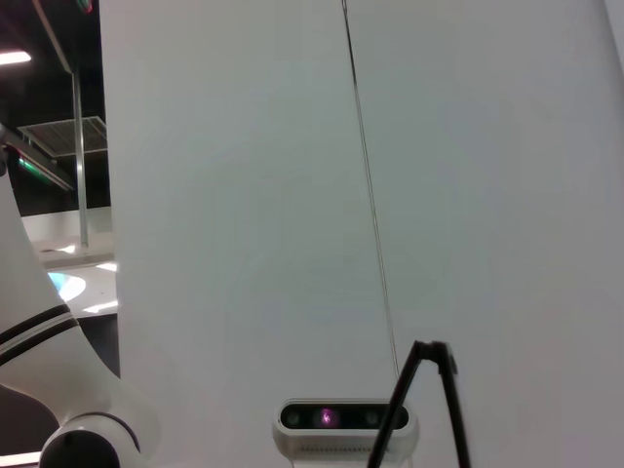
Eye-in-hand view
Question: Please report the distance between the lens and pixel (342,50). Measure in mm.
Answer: Close to 899 mm.

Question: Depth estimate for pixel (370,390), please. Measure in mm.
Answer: Estimated at 812 mm.

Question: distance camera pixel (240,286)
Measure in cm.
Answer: Depth: 86.0 cm.

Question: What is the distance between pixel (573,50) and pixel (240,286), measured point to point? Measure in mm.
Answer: Best guess: 587 mm.

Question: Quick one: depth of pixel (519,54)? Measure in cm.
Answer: It's 86.2 cm away.

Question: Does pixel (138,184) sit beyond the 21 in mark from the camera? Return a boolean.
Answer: true

